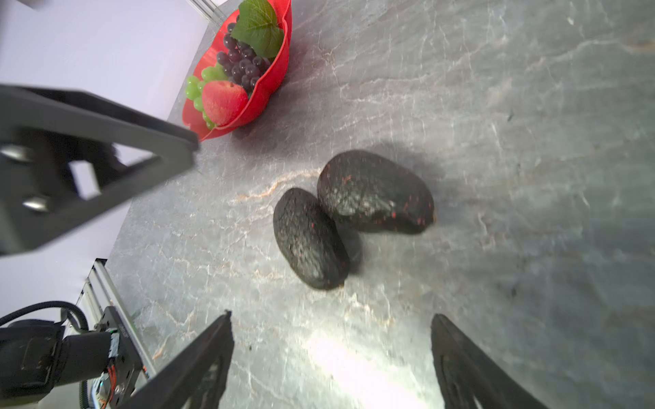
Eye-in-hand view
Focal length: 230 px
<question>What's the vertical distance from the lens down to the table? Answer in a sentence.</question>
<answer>The lens's height over the table is 186 mm.</answer>
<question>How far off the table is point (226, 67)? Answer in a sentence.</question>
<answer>Relative to the table, the height of point (226, 67) is 53 mm.</answer>
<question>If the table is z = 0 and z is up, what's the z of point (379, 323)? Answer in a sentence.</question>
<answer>Measured up from the table, point (379, 323) is at 0 mm.</answer>
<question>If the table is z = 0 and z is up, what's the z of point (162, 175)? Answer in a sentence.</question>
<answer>Measured up from the table, point (162, 175) is at 139 mm.</answer>
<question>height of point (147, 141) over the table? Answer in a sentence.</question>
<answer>Point (147, 141) is 152 mm above the table.</answer>
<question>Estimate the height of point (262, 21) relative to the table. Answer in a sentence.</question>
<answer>Point (262, 21) is 49 mm above the table.</answer>
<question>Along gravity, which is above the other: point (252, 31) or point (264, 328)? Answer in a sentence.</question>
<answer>Of point (252, 31) and point (264, 328), point (252, 31) is higher.</answer>
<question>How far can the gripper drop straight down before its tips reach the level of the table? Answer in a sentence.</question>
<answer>The tool tip's height over the table is 97 mm.</answer>
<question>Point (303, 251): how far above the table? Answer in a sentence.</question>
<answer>Measured up from the table, point (303, 251) is at 46 mm.</answer>
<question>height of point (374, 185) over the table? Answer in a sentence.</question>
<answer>Relative to the table, the height of point (374, 185) is 51 mm.</answer>
